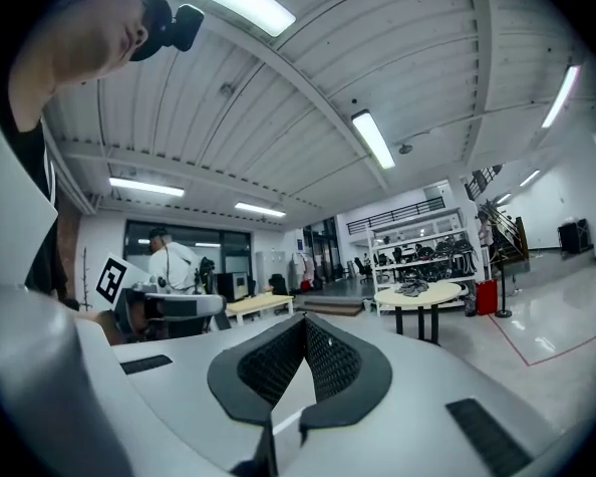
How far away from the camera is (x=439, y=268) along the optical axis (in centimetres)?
214.9

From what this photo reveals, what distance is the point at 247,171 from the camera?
94.01 inches

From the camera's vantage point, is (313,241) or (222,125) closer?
(222,125)

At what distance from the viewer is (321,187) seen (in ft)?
10.49

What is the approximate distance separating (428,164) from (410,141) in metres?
1.05

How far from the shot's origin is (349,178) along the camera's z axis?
290.2 cm

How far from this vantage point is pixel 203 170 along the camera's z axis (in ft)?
6.88

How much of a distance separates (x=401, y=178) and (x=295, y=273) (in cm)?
445.0

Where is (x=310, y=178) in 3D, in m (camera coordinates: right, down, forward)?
(0.239, -1.169, 2.814)

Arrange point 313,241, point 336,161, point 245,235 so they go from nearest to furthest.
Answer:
point 336,161
point 245,235
point 313,241

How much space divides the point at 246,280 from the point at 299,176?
7.029ft

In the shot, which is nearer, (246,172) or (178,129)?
(178,129)

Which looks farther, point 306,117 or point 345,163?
point 345,163

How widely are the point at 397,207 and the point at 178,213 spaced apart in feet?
30.60

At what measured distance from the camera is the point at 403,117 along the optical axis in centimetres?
142.8

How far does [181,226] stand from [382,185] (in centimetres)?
519.7

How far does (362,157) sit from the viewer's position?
2.00 meters

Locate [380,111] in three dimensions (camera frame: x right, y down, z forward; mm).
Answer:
(1006, -1569, 1400)

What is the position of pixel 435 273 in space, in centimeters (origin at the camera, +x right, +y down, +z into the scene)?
(240.9, 60.9, 204.2)

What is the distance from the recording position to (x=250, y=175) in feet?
8.23

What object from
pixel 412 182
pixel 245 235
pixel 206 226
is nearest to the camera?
pixel 412 182

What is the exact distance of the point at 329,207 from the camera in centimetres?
425.3

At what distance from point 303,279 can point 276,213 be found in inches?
126.60
